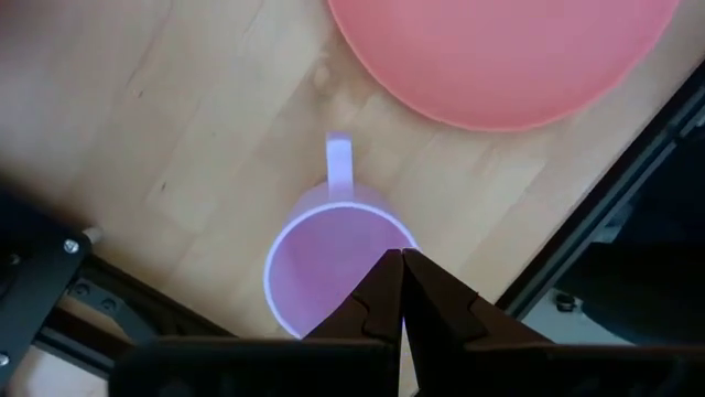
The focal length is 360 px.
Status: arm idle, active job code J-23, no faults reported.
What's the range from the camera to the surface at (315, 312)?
21.5 cm.

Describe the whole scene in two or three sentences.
A pale purple mug and a pink plate sit on a light wooden surface. Dark gripper fingers reach in from the bottom of the view, in front of part of the mug. Black frame-like parts are visible at the left and right sides.

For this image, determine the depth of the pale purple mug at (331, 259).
26.0 cm.

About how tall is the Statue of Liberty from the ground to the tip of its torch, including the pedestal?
It is about 93 metres tall, including the pedestal.

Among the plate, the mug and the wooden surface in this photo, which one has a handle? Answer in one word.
Mug

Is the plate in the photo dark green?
No, the plate is pink.

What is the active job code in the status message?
The active job code is J-23.

